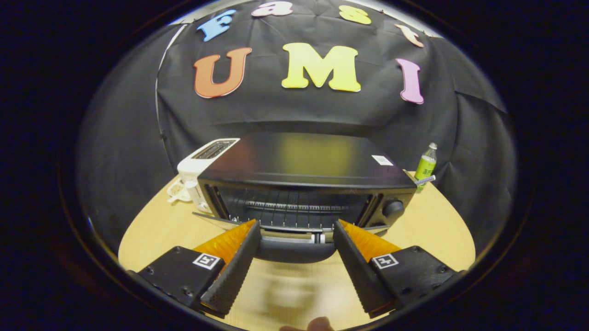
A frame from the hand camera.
The distance from the camera to the green plastic bottle at (425, 166) comes out to 356 mm.
Pixel (395, 105) has a depth from the camera of 529 mm.
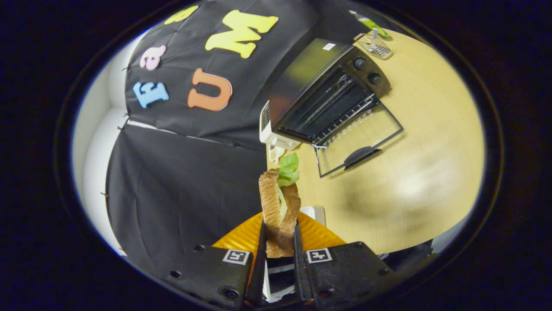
The distance from the camera to pixel (345, 170) comes out to 383 mm.
The orange plate at (317, 235) has a depth from the camera of 90 mm.
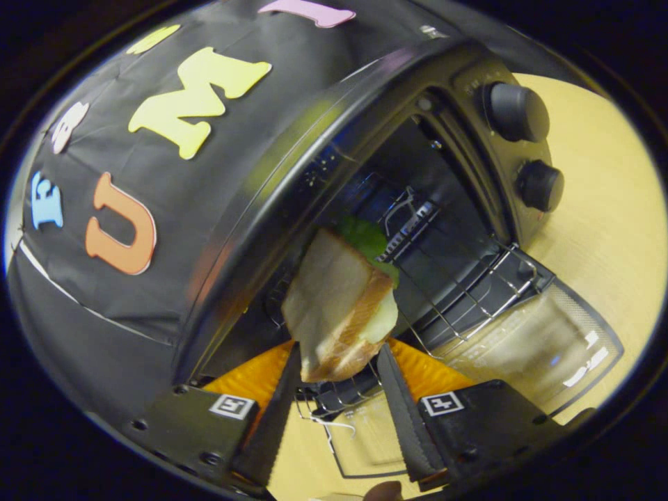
The distance from the camera to the open toaster oven at (375, 139) comes out to 66 mm.
Pixel (149, 288) has a depth from the camera of 532 mm.
